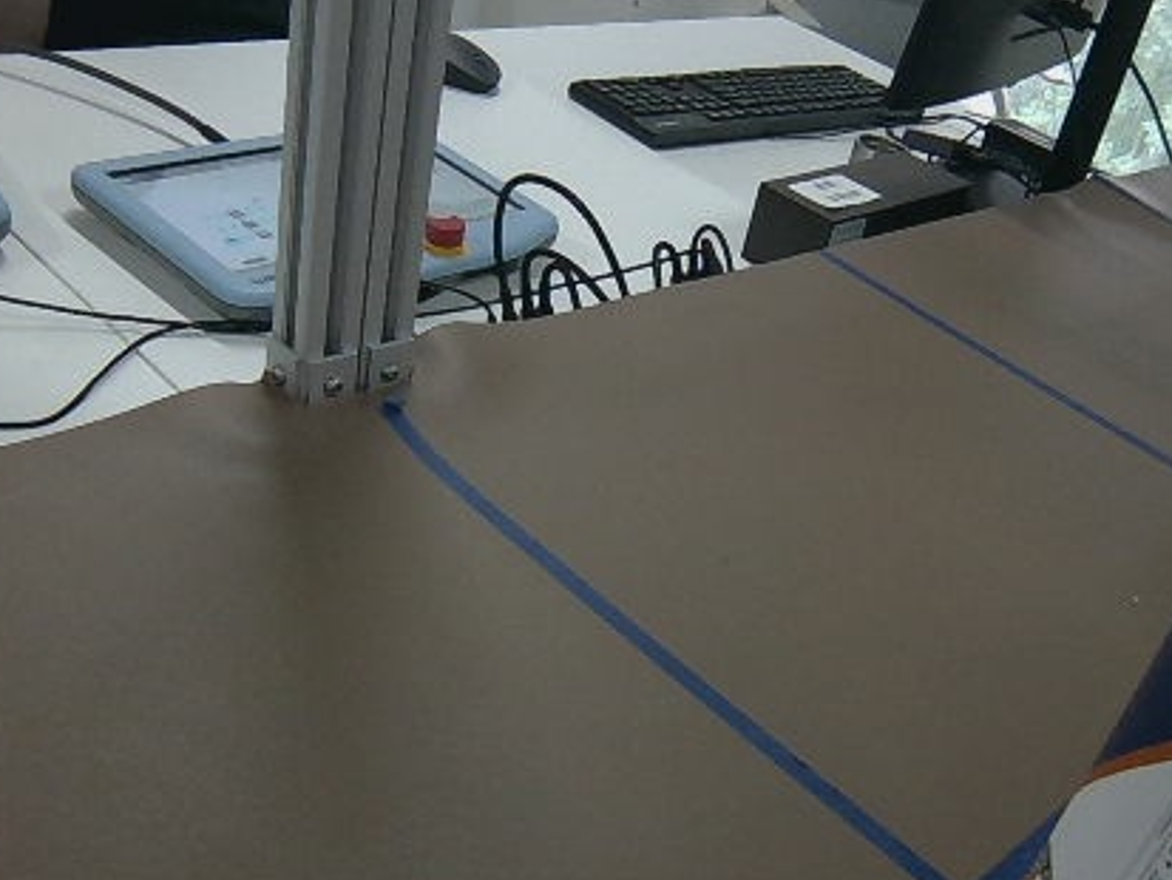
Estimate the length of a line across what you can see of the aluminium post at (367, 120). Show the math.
True size ~ 6.5 cm
Endpoints: (288, 115), (438, 125)
Size in the image = sqrt((438 - 288)**2 + (125 - 115)**2) = 150 px
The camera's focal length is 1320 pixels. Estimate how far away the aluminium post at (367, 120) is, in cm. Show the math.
Depth = focal length * true size / size in the image = 1320 * 6.5 / 150 = 57.2 cm
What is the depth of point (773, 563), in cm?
61.3
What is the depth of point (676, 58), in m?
1.554
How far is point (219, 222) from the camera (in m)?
0.917
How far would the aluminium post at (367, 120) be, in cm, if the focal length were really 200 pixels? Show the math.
Depth = focal length * true size / size in the image = 200 * 6.5 / 150 = 8.7 cm
